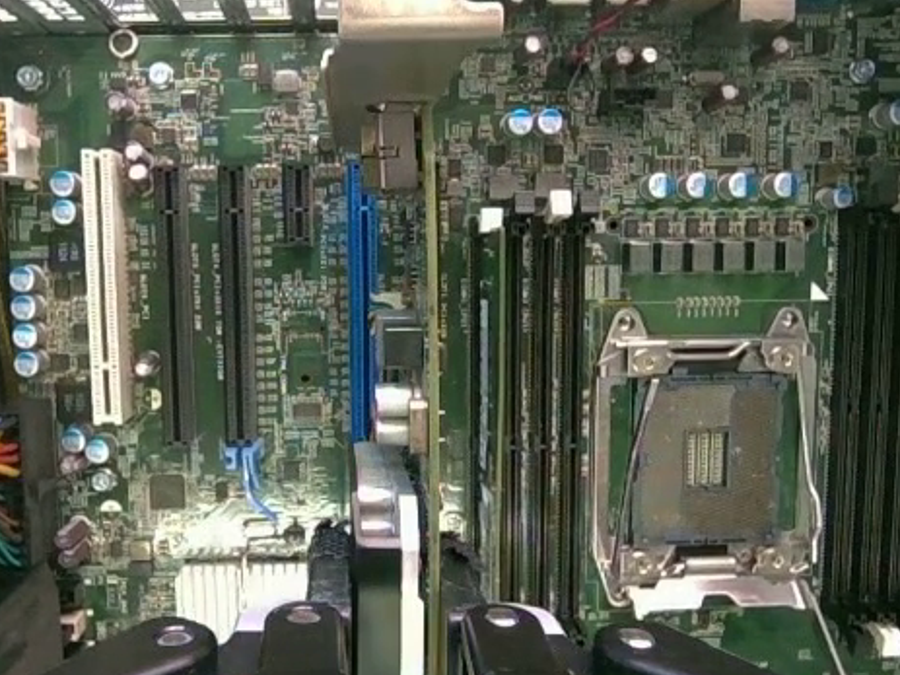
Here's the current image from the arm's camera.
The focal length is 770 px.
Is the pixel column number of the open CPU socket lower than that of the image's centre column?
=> no
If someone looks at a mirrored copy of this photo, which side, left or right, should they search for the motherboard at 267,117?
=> right
